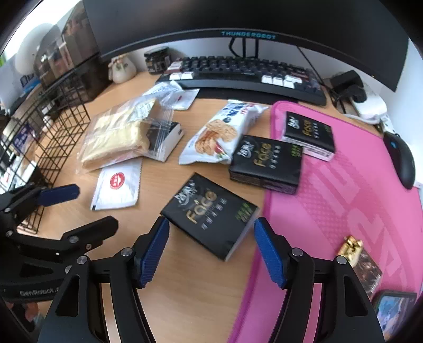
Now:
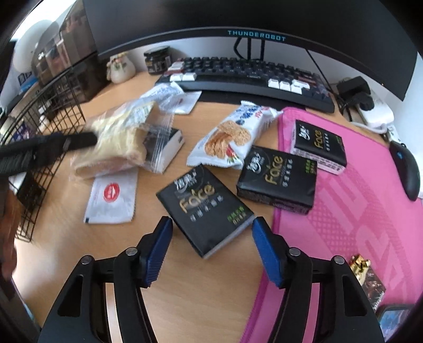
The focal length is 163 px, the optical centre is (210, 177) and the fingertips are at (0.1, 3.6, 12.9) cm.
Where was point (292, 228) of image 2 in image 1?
[284, 211]
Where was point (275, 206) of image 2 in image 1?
[265, 187]
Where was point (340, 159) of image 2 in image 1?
[329, 146]
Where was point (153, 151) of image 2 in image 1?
[155, 141]
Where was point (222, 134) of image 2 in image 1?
[210, 132]
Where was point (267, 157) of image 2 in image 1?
[256, 144]
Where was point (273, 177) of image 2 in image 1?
[261, 161]
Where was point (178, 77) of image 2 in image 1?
[177, 76]
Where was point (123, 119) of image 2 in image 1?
[127, 115]
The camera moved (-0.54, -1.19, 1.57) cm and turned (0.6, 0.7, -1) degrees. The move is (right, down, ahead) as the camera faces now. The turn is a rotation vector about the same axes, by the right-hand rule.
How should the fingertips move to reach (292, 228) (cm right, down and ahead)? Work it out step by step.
In image 1: (284, 211)
Lens distortion: too large to triangulate
Depth by eye ≈ 11.6 cm
Right of the camera ≈ 6.7 cm
Down from the camera ≈ 4.1 cm
From the fingertips = (right, down, depth) - fingertips = (6.7, 4.1, 11.6) - (0.1, 3.6, 12.9) = (6.6, 0.5, -1.3) cm
Between the fingers? no
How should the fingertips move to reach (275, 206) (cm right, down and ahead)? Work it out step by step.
In image 1: (265, 187)
Lens distortion: too large to triangulate
Depth by eye ≈ 12.0 cm
Right of the camera ≈ 5.1 cm
Down from the camera ≈ 2.3 cm
From the fingertips = (right, down, depth) - fingertips = (5.1, 2.3, 12.0) - (0.1, 3.6, 12.9) = (5.0, -1.3, -0.9) cm
Between the fingers? no
